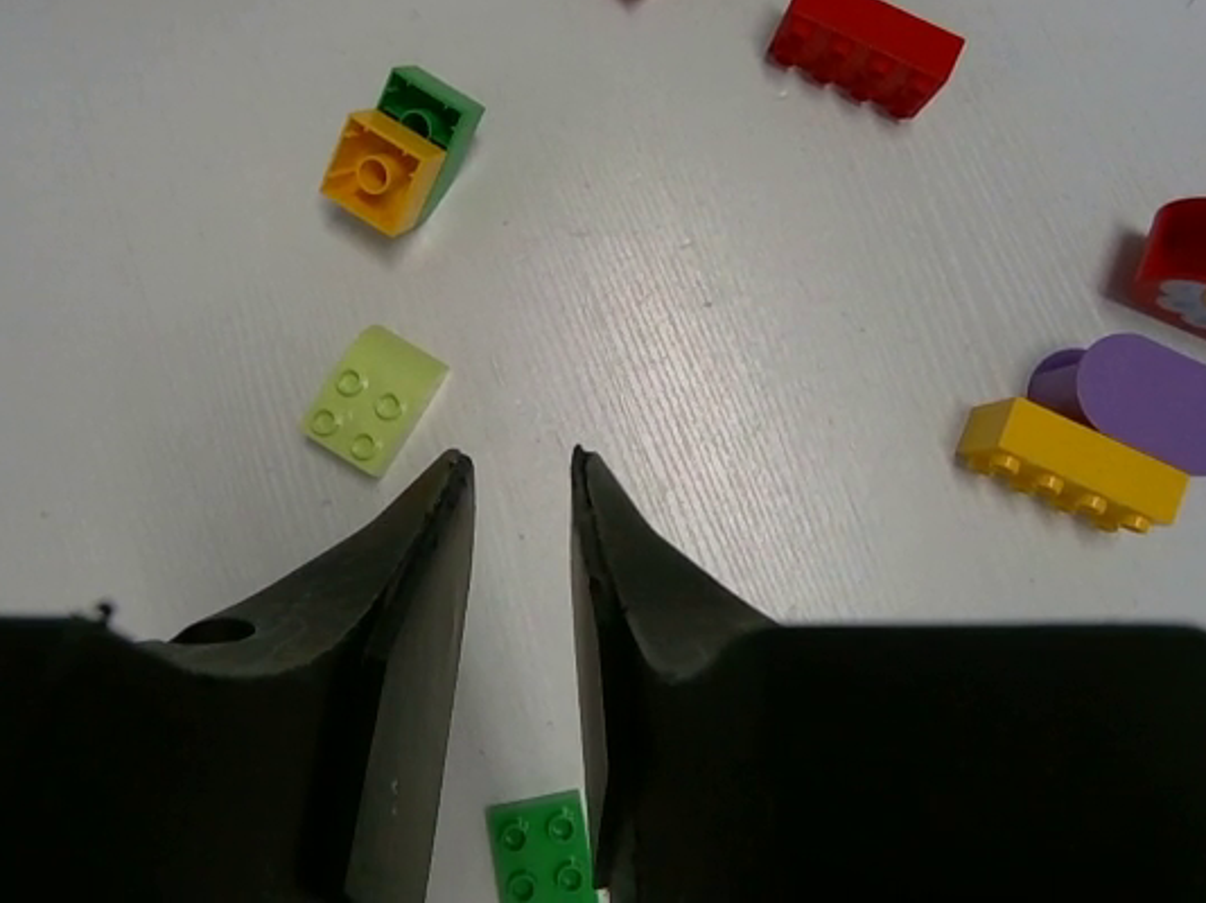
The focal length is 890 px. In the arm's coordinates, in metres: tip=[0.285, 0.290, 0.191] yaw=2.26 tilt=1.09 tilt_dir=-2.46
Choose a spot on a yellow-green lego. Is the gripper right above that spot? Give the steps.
Yellow-green lego: at (385, 382)
Spot straight below the gripper: (526, 516)
Gap right in the image ~ -0.050 m
Gap up in the image ~ 0.044 m
Image right, in the arm's axes = (cos(yaw), sin(yaw)) = (cos(2.26), sin(2.26)) = (-0.636, 0.772)
Image up, in the arm's axes = (-sin(yaw), cos(yaw)) = (-0.772, -0.636)
Move = gap right * image right + gap up * image up = -0.050 * (-0.636, 0.772) + 0.044 * (-0.772, -0.636) = (-0.002, -0.067) m
Target = tip + move = (0.285, 0.290) + (-0.002, -0.067) = (0.283, 0.223) m
Length of the move = sqrt((-0.002)**2 + (-0.067)**2) = 0.067 m
Lined up (within 0.02 m)? 0.067 >= 0.02, so no
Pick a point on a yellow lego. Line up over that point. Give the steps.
Yellow lego: at (1096, 479)
Spot straight below the gripper: (526, 516)
Gap right in the image ~ 0.191 m
Gap up in the image ~ 0.012 m
Image right, in the arm's axes = (cos(yaw), sin(yaw)) = (cos(2.26), sin(2.26)) = (-0.636, 0.772)
Image up, in the arm's axes = (-sin(yaw), cos(yaw)) = (-0.772, -0.636)
Move = gap right * image right + gap up * image up = 0.191 * (-0.636, 0.772) + 0.012 * (-0.772, -0.636) = (-0.131, 0.140) m
Target = tip + move = (0.285, 0.290) + (-0.131, 0.140) = (0.154, 0.430) m
Length of the move = sqrt((-0.131)**2 + 0.140**2) = 0.192 m
Lined up to begin with (within 0.02 m)? 0.192 >= 0.02, so no
